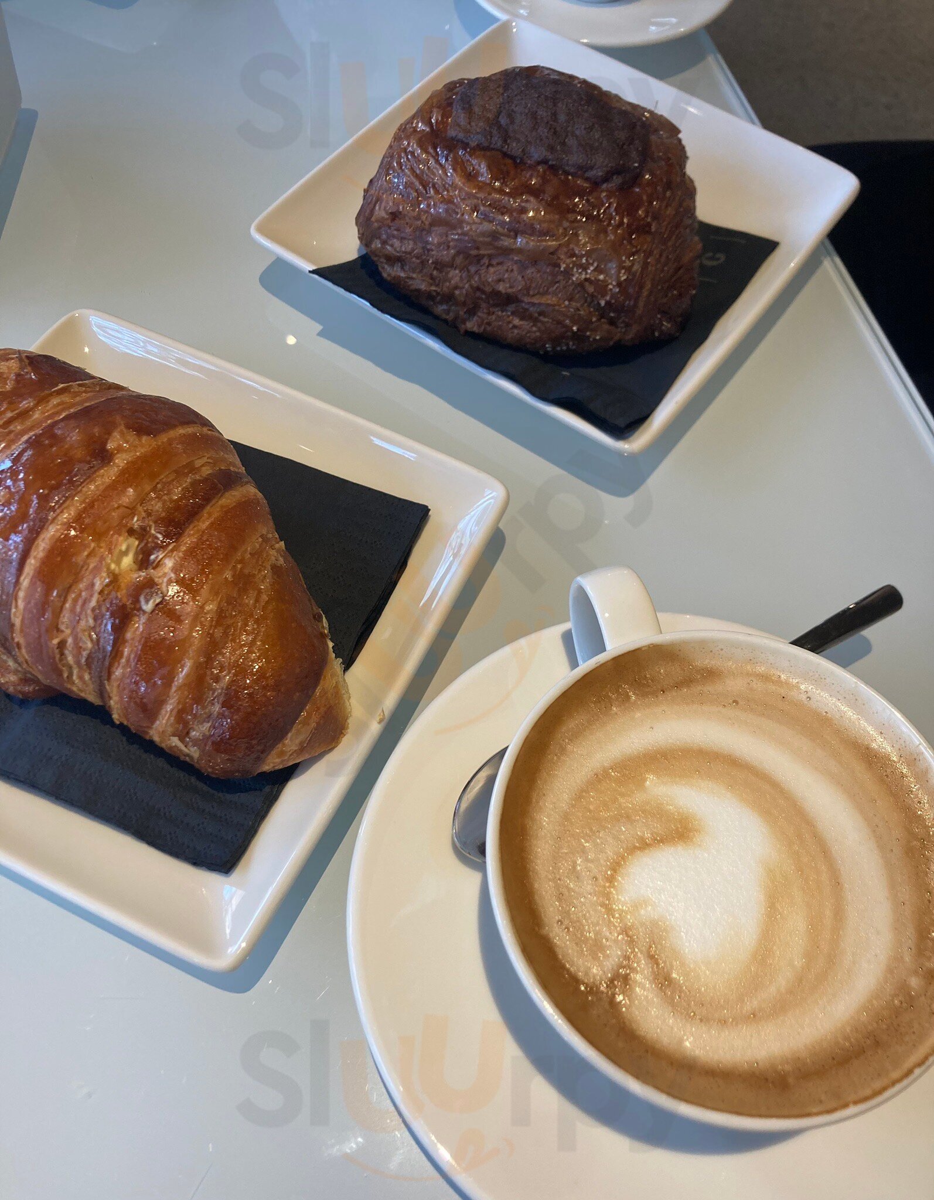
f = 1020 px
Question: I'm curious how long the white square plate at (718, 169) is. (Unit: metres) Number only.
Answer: 0.195

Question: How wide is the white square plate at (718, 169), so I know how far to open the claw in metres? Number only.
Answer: 0.131

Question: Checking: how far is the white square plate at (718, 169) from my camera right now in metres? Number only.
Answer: 0.366

